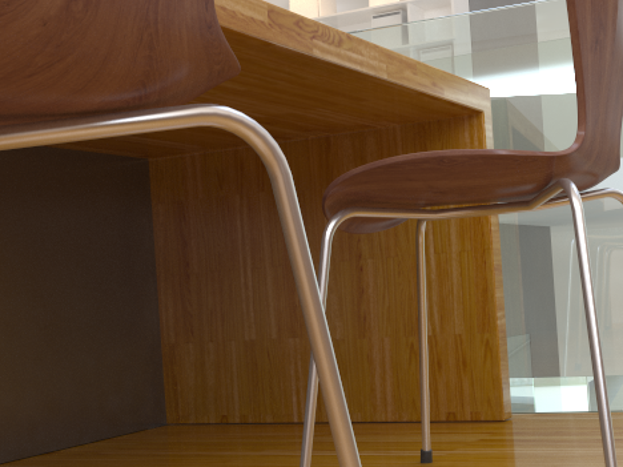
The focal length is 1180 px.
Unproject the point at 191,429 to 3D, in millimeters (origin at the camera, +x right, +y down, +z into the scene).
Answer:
(-241, 392, 2338)

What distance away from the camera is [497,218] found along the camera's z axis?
7.13ft

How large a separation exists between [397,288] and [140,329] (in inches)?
21.4

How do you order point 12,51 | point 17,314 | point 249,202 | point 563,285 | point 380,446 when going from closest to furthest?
point 12,51 < point 380,446 < point 17,314 < point 563,285 < point 249,202

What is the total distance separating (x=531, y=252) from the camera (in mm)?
2230

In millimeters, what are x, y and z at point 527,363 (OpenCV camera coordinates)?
(406, 246, 2227)

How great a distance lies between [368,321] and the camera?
224 cm

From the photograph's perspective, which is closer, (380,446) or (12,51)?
(12,51)

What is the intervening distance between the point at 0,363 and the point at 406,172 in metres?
0.98

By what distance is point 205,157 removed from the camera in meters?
2.41

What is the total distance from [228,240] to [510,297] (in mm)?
571

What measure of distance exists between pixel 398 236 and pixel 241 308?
366 mm

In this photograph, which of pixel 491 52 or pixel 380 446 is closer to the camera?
pixel 380 446

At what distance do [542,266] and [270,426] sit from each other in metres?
0.60

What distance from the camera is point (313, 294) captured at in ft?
2.14

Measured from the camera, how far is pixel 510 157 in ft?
4.15

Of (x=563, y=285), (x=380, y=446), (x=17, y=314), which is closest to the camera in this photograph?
(x=380, y=446)

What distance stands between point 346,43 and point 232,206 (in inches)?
31.7

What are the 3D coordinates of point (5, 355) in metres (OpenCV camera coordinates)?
(-0.53, 0.21, 2.02)

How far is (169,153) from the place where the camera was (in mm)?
2409

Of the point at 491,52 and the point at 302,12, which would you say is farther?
the point at 302,12

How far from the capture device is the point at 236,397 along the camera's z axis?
237 cm

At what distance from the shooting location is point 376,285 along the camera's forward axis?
88.1 inches
